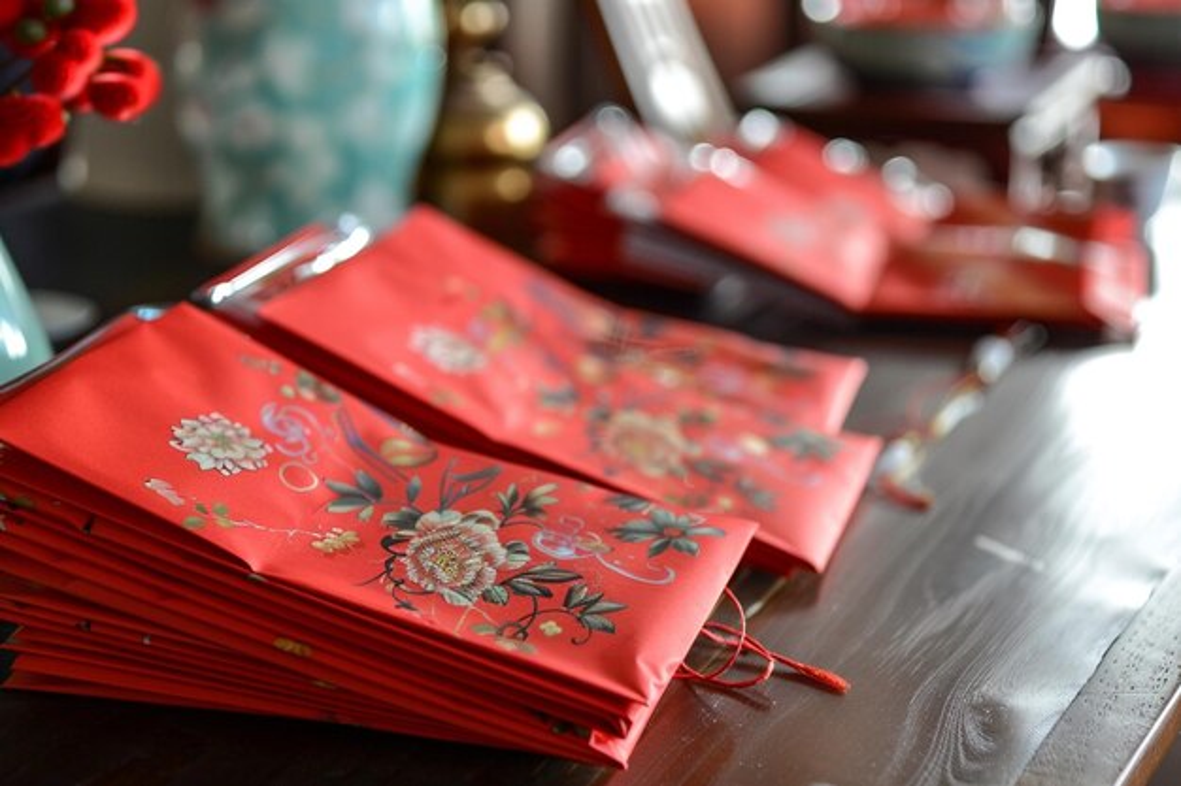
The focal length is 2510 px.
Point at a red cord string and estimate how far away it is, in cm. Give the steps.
Location: (757, 649)
Endpoints: (681, 664), (848, 681)
Size in the image = sqrt((848 - 681)**2 + (681 - 664)**2) = 168 px
True size ~ 3.6 cm
Distance = focal length * true size / size in the image = 2510 * 3.6 / 168 = 53.8 cm
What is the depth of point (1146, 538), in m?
0.602
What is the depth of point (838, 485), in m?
0.607
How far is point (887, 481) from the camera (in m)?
0.632
